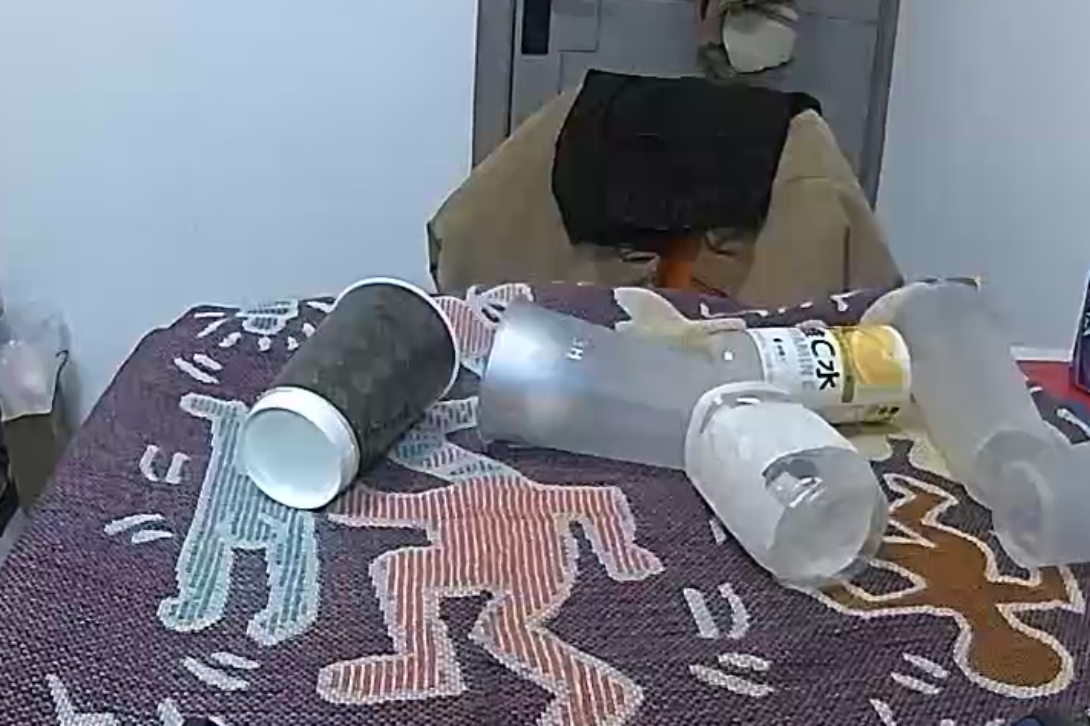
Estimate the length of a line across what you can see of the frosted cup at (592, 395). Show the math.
Physical span ≈ 7.0 cm
Edges: (577, 453), (611, 330)
Apparent span = √((611 - 577)² + (453 - 330)²) = 128 px
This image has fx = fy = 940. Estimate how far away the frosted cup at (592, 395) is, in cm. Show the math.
Depth = focal length · physical span / apparent span = 940 · 7.0 / 128 = 51.4 cm
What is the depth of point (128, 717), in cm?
31.3
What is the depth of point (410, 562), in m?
0.430
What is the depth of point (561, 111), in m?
1.203
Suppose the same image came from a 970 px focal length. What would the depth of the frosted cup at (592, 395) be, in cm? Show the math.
Depth = focal length · physical span / apparent span = 970 · 7.0 / 128 = 53.0 cm
